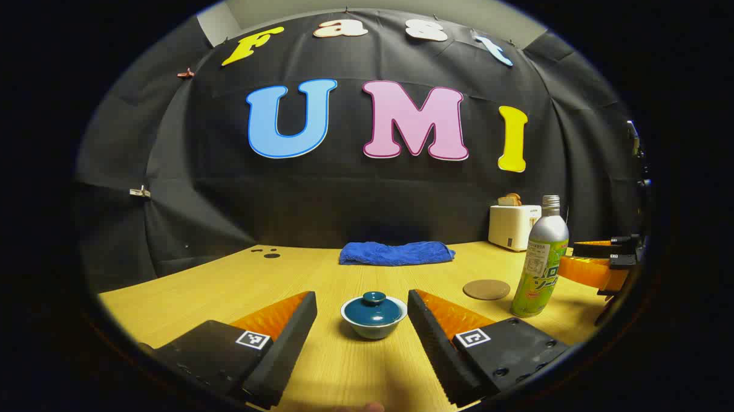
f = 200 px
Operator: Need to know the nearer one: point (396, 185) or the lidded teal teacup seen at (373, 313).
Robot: It looks like the lidded teal teacup seen at (373, 313) is nearer.
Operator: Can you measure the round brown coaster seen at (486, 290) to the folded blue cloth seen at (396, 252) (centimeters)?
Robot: Estimated: 35 cm.
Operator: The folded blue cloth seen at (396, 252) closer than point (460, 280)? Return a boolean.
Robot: False
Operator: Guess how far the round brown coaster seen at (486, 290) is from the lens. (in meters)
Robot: Estimated at 0.26 m.
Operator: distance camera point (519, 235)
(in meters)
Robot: It's 0.46 m away.
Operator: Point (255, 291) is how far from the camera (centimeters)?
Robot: Its depth is about 29 cm.
